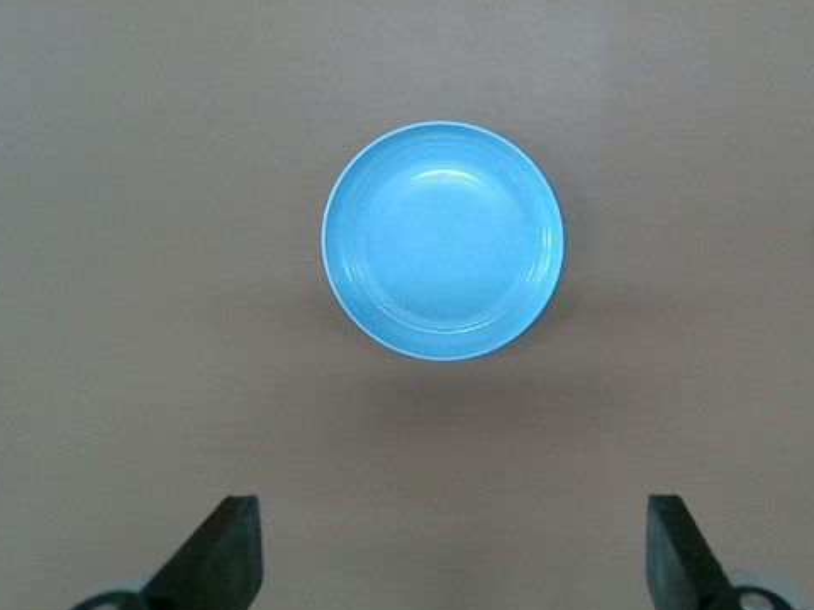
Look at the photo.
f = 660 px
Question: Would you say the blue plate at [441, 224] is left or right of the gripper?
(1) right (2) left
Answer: 2

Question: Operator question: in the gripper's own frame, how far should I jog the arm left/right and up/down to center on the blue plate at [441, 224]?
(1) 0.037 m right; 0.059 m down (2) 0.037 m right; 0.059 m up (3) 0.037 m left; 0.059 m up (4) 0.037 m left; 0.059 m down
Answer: 3

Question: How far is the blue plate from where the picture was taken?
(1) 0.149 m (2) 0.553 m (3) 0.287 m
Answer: 2

